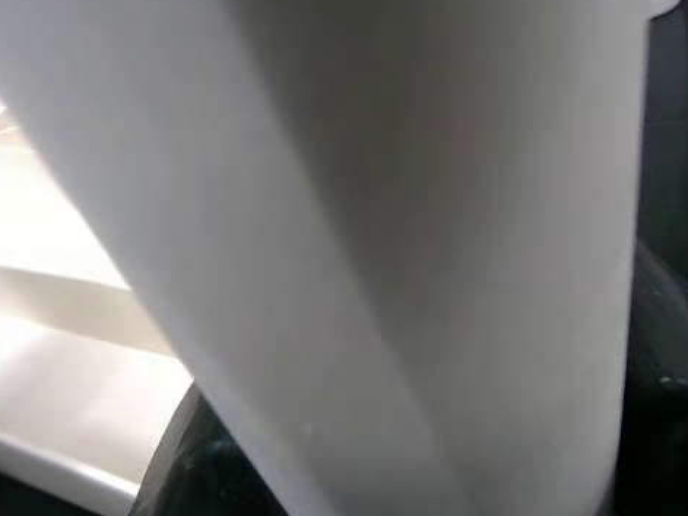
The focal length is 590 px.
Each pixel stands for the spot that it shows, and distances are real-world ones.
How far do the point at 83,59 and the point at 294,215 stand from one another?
0.069 ft

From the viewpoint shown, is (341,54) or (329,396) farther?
(329,396)

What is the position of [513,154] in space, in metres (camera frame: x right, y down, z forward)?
(0.014, -0.009, 0.049)

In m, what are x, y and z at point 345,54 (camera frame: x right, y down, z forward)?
(0.000, -0.015, 0.043)

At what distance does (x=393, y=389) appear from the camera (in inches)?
2.43

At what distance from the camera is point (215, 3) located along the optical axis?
4.1 centimetres

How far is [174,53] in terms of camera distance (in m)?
0.045

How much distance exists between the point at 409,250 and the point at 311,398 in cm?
2.2

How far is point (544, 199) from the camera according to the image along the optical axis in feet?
0.174

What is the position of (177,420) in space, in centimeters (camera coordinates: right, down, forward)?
(-1.9, 1.8, 7.0)

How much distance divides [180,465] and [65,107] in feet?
0.128

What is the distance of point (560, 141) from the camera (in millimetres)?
51

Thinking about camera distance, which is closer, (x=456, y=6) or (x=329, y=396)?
(x=456, y=6)

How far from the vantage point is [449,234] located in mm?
51

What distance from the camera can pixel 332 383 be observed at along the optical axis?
0.204ft

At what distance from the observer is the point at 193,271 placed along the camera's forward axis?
58mm

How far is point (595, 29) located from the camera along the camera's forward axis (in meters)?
0.049

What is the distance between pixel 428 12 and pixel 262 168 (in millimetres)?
18

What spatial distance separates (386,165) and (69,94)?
0.090ft
